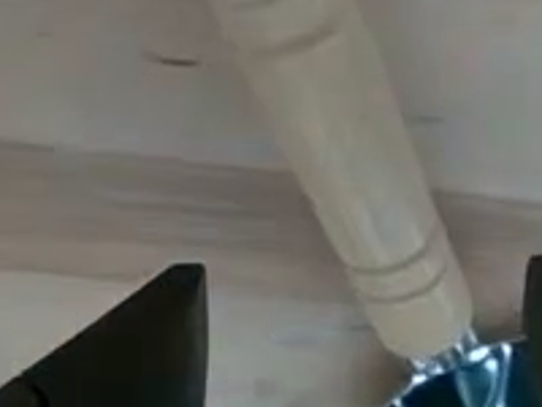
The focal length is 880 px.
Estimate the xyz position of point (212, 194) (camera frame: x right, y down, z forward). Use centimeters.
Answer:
(-1.0, -0.2, 14.7)

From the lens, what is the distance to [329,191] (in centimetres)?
13.4

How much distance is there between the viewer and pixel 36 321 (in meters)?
0.159

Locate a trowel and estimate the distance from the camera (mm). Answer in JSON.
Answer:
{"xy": [340, 221], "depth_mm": 138}

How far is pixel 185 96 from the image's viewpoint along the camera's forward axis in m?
0.136

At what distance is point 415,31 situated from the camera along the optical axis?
0.132m

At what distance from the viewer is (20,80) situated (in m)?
0.133

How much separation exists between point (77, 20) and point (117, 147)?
22 millimetres

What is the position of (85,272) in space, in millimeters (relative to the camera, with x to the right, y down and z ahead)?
(-32, 12, 154)

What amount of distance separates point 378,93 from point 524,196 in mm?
38

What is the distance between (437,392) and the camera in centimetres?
16.5

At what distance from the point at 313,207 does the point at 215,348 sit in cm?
4.0

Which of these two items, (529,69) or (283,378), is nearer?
(529,69)

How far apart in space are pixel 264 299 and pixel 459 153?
44 mm

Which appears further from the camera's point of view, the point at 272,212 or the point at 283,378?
the point at 283,378

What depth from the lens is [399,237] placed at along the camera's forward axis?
13.9 centimetres

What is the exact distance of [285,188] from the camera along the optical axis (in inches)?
5.77
